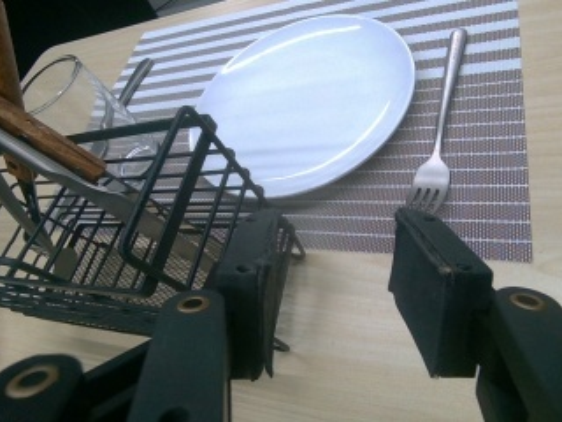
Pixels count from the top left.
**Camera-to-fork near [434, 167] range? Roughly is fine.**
About 0.25 metres.

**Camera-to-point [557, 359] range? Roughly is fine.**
About 0.05 metres.

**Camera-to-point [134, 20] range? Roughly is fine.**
About 1.55 metres.

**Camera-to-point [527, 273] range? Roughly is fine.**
About 0.20 metres.

